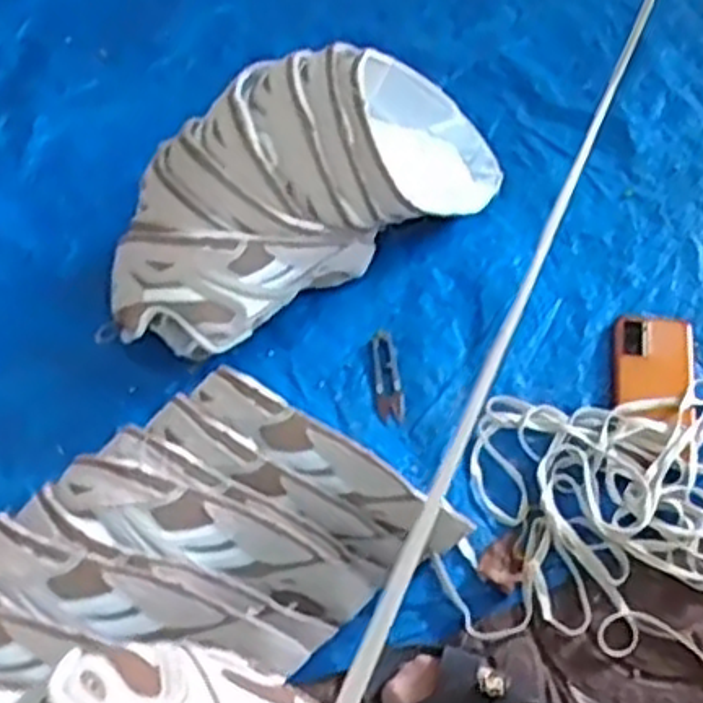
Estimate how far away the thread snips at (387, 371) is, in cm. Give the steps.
Edge pixels: (383, 330), (390, 423)
True span: about 8.8 cm
Span in the image = sqrt((390 - 383)^2 + (423 - 330)^2) = 93 px
Focal length: about 950 px
Depth = focal length * true span / span in the image = 950 * 8.8 / 93 = 89.9 cm
